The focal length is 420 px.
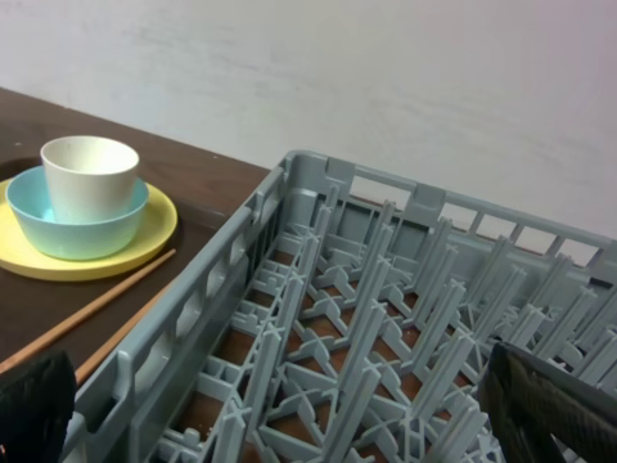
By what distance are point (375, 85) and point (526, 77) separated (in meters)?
0.17

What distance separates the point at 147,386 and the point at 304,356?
138 millimetres

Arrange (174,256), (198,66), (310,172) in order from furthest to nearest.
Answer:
(198,66)
(310,172)
(174,256)

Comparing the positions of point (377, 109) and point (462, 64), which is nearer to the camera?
point (462, 64)

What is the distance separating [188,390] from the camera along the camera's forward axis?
0.849ft

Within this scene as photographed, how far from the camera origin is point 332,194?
45.0 centimetres

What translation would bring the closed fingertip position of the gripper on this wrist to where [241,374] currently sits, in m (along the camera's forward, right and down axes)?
(0.183, -0.037, 0.062)

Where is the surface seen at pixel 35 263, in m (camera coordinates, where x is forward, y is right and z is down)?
(0.328, -0.228, 0.026)

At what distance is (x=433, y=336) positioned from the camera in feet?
1.07

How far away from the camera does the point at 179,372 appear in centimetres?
23.6

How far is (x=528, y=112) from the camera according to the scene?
52.3 cm

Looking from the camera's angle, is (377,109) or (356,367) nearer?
(356,367)

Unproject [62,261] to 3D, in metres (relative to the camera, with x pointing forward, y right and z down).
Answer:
(0.337, -0.210, 0.026)

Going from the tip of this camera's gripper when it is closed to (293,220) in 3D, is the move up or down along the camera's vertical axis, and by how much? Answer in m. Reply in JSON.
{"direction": "up", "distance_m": 0.047}

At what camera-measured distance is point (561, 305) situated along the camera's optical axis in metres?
0.43

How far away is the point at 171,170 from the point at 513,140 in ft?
1.45

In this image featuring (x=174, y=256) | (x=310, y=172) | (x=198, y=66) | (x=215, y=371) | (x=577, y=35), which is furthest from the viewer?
(x=198, y=66)

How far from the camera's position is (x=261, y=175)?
60.8 centimetres

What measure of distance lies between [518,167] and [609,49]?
15.1 cm

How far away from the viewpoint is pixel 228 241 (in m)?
0.27

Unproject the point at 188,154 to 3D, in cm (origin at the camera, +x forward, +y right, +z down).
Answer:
(61.2, -18.1, -11.5)

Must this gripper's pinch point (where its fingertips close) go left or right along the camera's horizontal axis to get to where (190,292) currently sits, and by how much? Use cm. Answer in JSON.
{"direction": "left", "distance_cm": 5.7}

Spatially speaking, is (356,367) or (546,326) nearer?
(356,367)

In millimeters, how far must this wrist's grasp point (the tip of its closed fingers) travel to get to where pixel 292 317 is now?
192

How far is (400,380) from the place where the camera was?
1.064 feet

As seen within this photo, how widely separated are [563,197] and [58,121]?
71.9 centimetres

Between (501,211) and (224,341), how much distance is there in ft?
0.95
